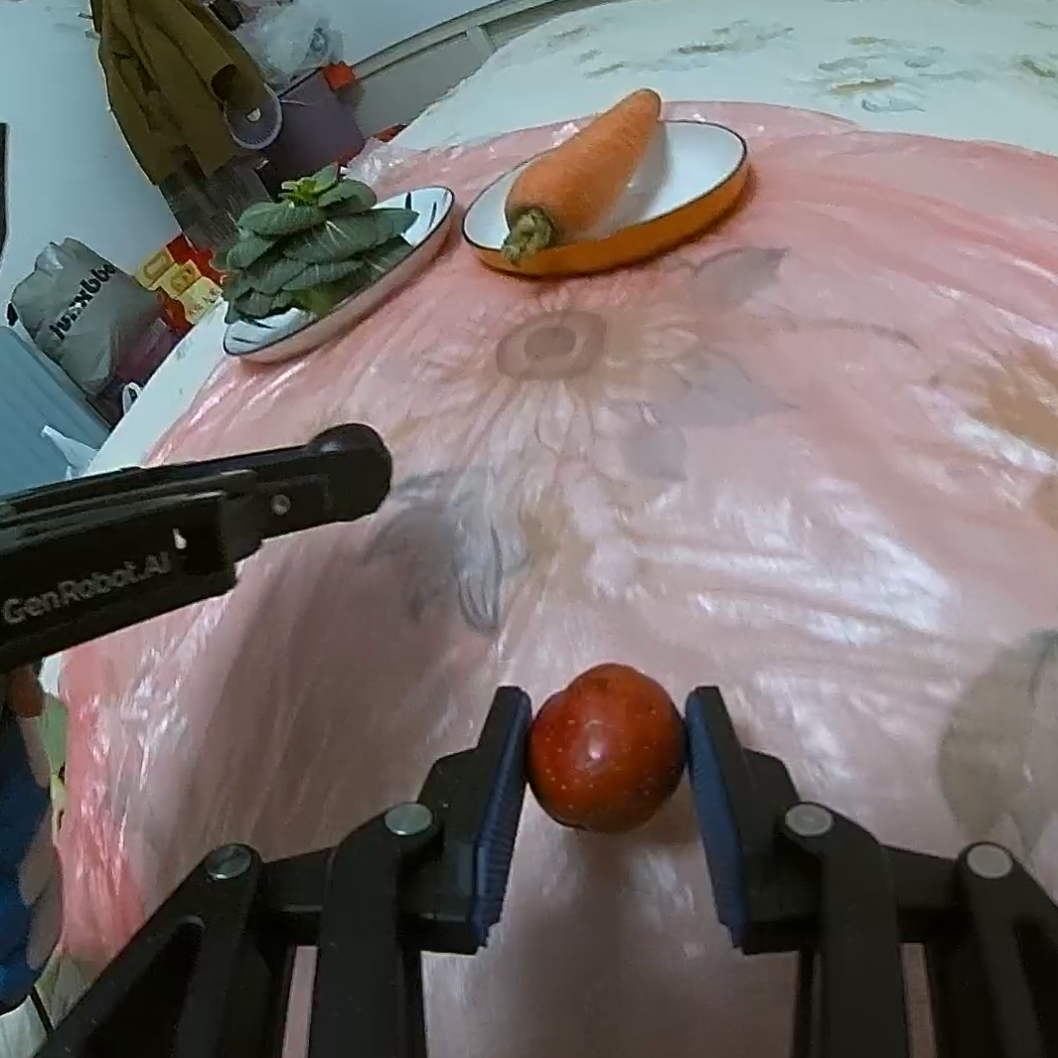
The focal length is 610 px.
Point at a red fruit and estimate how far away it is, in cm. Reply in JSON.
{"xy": [607, 748], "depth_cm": 10.0}
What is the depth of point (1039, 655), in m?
0.125
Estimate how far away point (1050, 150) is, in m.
0.241
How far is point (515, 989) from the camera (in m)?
0.119
